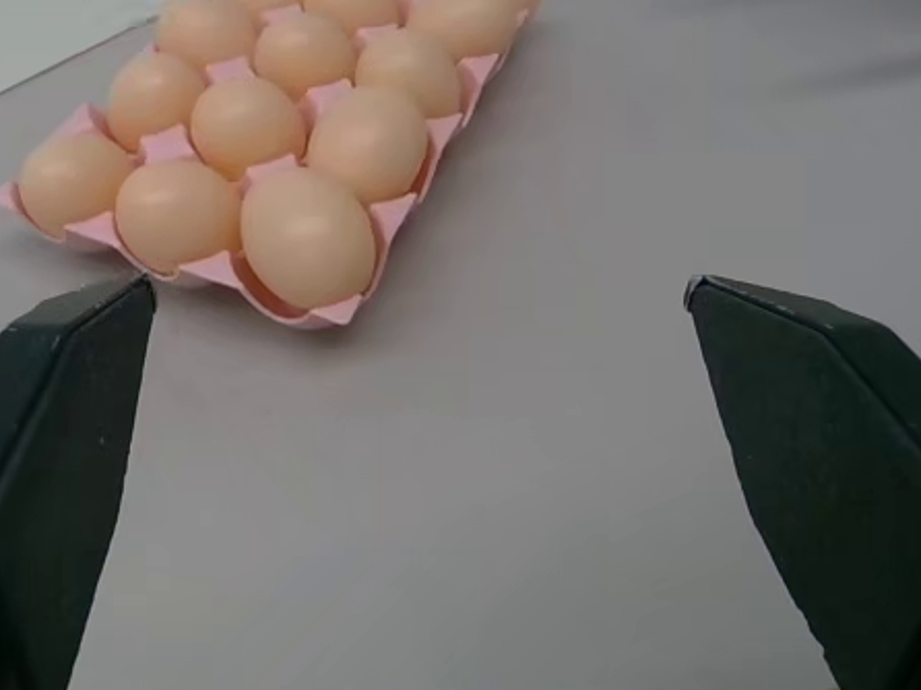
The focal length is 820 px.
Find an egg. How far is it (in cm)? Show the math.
Pixel: (310, 246)
Endpoints: (244, 253), (370, 221)
Size in pixels = sqrt((370 - 244)**2 + (253 - 221)**2) = 130 px
Physical size ~ 3.9 cm
Depth = focal length * physical size / size in pixels = 820 * 3.9 / 130 = 24.6 cm
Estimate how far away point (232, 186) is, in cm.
26.8
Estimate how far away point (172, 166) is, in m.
0.258
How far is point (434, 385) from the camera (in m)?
0.245
